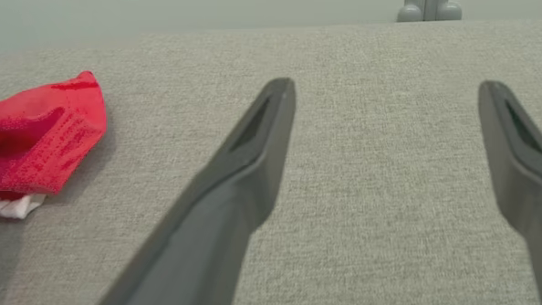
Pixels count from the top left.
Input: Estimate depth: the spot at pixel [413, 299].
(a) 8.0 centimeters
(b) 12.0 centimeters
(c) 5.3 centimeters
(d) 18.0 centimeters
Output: d
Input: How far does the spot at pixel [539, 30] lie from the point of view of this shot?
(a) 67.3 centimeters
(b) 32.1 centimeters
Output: b
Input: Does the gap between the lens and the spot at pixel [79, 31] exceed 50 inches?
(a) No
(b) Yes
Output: a
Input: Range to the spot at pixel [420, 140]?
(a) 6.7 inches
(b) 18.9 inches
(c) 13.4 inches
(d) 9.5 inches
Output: d
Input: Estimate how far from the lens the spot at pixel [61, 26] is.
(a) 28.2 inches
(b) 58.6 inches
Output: a
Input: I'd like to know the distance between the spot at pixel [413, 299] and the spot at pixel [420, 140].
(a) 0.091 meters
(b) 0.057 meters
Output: a
